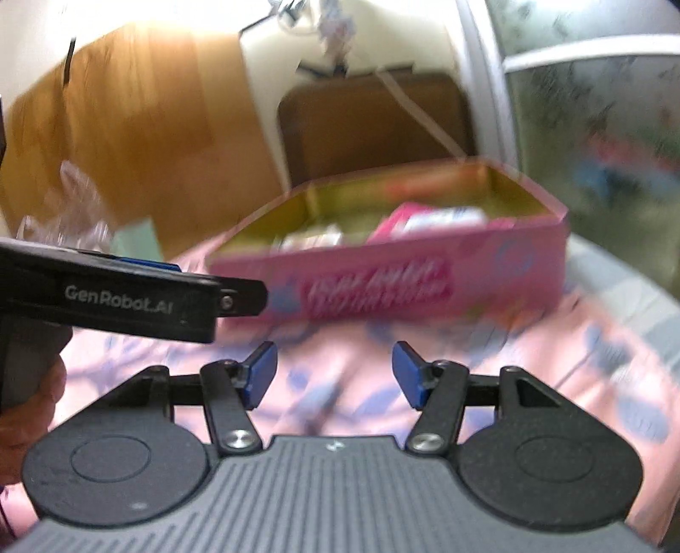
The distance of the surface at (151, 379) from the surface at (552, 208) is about 259 mm.
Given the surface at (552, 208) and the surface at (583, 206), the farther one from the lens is the surface at (583, 206).
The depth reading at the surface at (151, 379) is 76 mm.
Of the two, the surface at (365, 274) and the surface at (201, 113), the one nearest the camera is the surface at (365, 274).
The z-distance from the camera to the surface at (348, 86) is 497 mm.
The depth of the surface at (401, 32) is 480 mm.
